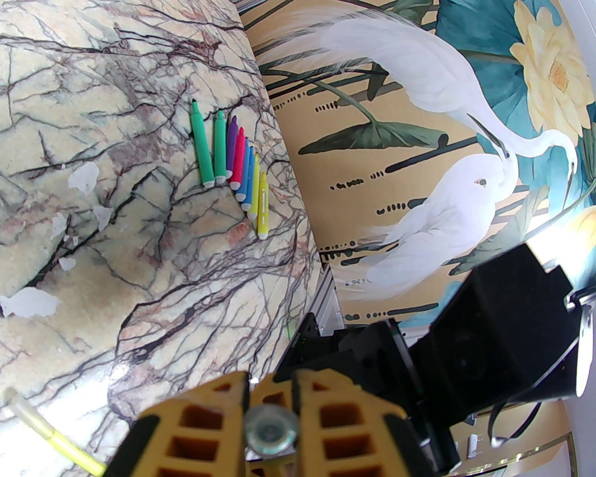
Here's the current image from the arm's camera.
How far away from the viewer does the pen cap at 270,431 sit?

2.4 inches

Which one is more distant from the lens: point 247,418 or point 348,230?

point 348,230

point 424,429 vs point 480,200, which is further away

point 480,200

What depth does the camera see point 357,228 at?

29.2 inches

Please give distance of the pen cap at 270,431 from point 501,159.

30.4 inches

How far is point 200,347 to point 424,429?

10.2 inches

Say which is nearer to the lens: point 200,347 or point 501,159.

point 200,347

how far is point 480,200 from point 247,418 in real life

29.8 inches

